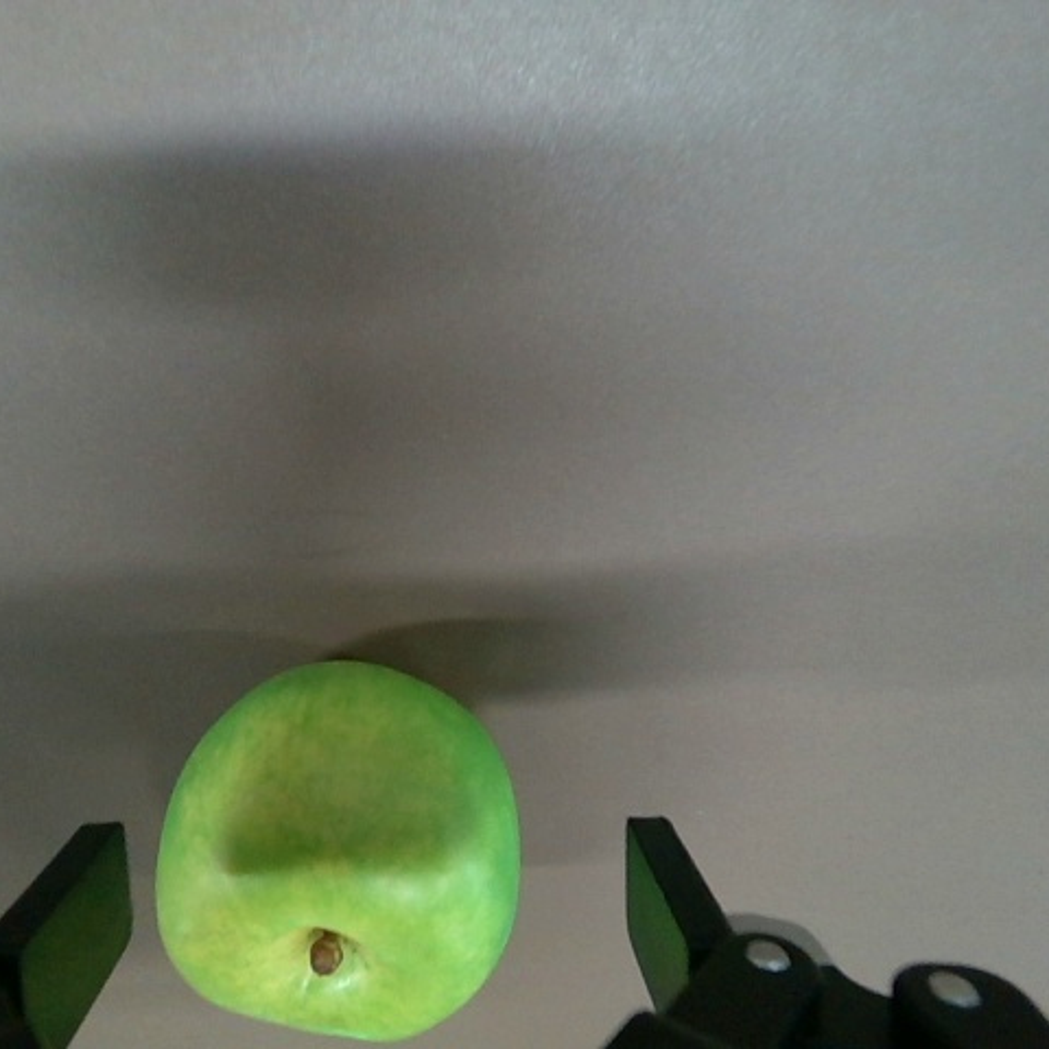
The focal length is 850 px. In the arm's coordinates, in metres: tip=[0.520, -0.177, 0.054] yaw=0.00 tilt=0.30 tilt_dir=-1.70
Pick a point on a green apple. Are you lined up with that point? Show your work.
Green apple: at (348, 849)
Spot straight below the gripper: (379, 818)
Error right in the picture ≈ -0.006 m
Error up in the picture ≈ -0.004 m
Picture right, in the arm's axes = (cos(yaw), sin(yaw)) = (cos(0.00), sin(0.00)) = (1.000, 0.000)
Picture up, in the arm's axes = (-sin(yaw), cos(yaw)) = (0.000, 1.000)
Move = error right × picture right + error up × picture up = -0.006 × (1.000, 0.000) + (-0.004) × (0.000, 1.000) = (-0.006, -0.004) m
Goal = tip + move = (0.520, -0.177) + (-0.006, -0.004) = (0.514, -0.181) m
Length of the move = √((-0.006)² + (-0.004)²) = 0.007 m
Lined up (within 0.02 m)? 0.007 < 0.02, so yes
